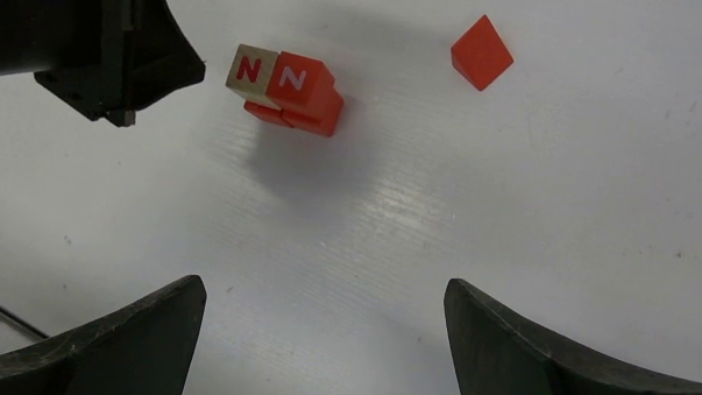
<question>To tow the red block seen at <481, 57> closer to the centre of the photo, which side of it should the rope be tied to, left or right?</question>
<answer>Left.</answer>
<question>If this photo were flipped horizontally, which side of the red block seen at <481, 57> would the tan block seen at <253, 66> appear on, left or right?</question>
<answer>Right.</answer>
<question>To approach the tan block seen at <253, 66> from its side facing toward the gripper, should you come in from the right or left, in the camera's view?</question>
<answer>Right.</answer>
